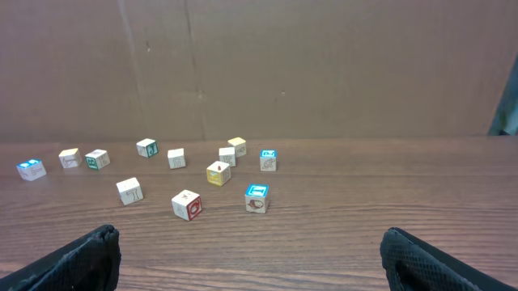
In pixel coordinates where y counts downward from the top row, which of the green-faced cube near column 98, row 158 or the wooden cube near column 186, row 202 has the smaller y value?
the green-faced cube

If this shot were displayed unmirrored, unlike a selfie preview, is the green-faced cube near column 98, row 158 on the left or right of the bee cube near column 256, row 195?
left

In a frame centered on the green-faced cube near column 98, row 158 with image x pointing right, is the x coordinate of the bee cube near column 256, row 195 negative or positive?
positive

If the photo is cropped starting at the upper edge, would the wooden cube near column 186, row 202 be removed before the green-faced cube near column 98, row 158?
no

